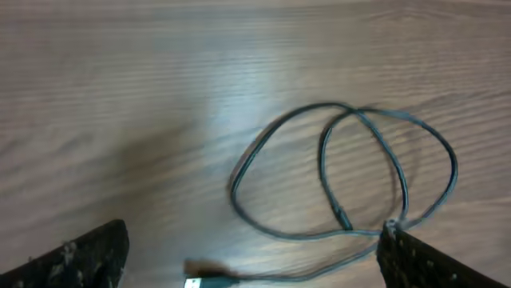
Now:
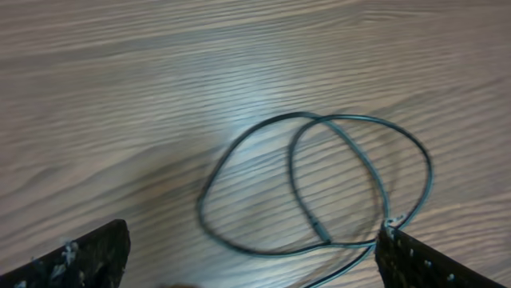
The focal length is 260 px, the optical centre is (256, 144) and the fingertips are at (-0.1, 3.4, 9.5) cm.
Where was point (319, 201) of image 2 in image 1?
[344, 190]
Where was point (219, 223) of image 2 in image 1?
[248, 204]
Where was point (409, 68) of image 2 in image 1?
[441, 69]
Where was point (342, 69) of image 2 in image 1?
[379, 63]
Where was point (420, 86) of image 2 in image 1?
[447, 88]
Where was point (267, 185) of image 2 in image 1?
[296, 170]
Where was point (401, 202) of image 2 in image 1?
[415, 197]
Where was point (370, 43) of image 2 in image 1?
[408, 40]
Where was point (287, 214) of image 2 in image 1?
[313, 199]
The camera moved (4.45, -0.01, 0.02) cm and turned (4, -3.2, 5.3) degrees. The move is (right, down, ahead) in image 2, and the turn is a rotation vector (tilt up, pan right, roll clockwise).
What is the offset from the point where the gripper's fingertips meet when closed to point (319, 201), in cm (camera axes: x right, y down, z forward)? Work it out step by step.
Same point in image 1: (344, 190)
Lens distortion: small
With the camera's turn undone = (344, 190) rotated by (-4, 3.2, -5.3) degrees = (367, 201)
Disparity in x = 367 - 319 = 48 px
Pixels from centre = 367 - 256 = 111 px
Depth = (focal length · move right - pixels from centre · move ahead) / disparity = (260 · 4.45 - 111 · 0.02) / 48 = (1157 - 2.22) / 48 = 1154.78 / 48 = 24.1 cm
Right of the camera = (x - centre x) · depth / focal length = (319 - 256) · 24.1 / 260 = 5.8 cm
Down from the camera = (y - centre y) · depth / focal length = (201 - 144) · 24.1 / 260 = 5.3 cm
Offset = (right, down, depth) - fingertips = (5.8, 5.3, 24.1) - (-0.1, 3.4, 9.5) = (5.9, 1.9, 14.6) cm
Between the fingers? no
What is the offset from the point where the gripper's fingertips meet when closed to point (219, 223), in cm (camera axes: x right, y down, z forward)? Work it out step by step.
Same point in image 1: (248, 204)
Lens distortion: small
With the camera's turn undone = (248, 204) rotated by (-4, 3.2, -5.3) degrees = (269, 223)
Disparity in x = 269 - 219 = 50 px
Pixels from centre = 269 - 256 = 13 px
Depth = (focal length · move right - pixels from centre · move ahead) / disparity = (260 · 4.45 - 13 · 0.02) / 50 = (1157 - 0.26) / 50 = 1156.74 / 50 = 23.1 cm
Right of the camera = (x - centre x) · depth / focal length = (219 - 256) · 23.1 / 260 = -3.3 cm
Down from the camera = (y - centre y) · depth / focal length = (223 - 144) · 23.1 / 260 = 7.0 cm
Offset = (right, down, depth) - fingertips = (-3.3, 7.0, 23.1) - (-0.1, 3.4, 9.5) = (-3.2, 3.6, 13.6) cm
Between the fingers? no
